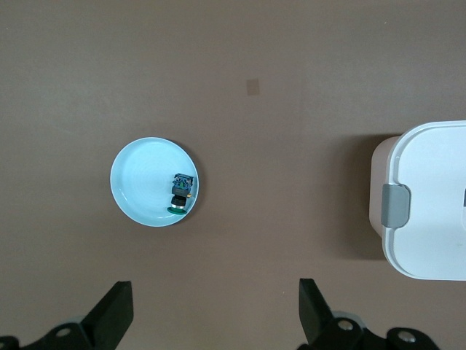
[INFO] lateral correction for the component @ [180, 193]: left
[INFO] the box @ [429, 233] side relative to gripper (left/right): right
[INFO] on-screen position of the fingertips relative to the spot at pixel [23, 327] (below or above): above
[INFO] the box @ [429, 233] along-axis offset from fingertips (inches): 10
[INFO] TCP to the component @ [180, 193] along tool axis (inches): 15
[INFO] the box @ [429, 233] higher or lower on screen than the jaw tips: higher
